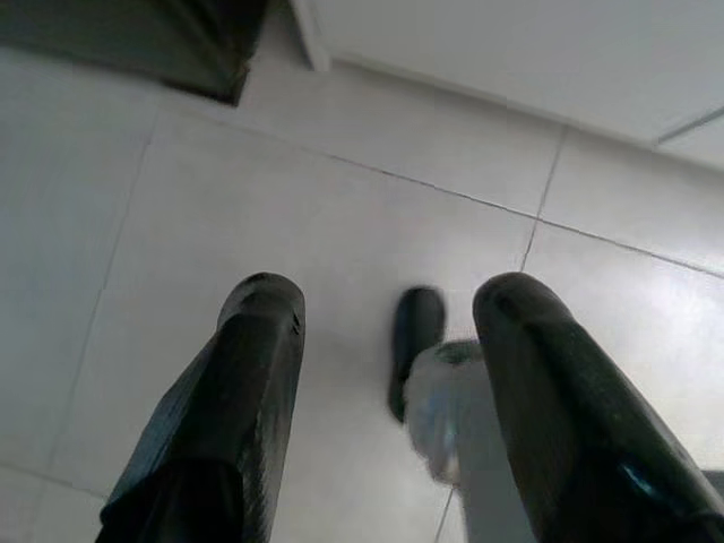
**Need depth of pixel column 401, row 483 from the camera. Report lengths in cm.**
About 65.0 centimetres.

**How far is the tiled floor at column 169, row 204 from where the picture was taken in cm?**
About 66.4 centimetres.

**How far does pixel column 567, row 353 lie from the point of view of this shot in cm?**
About 6.8 centimetres.

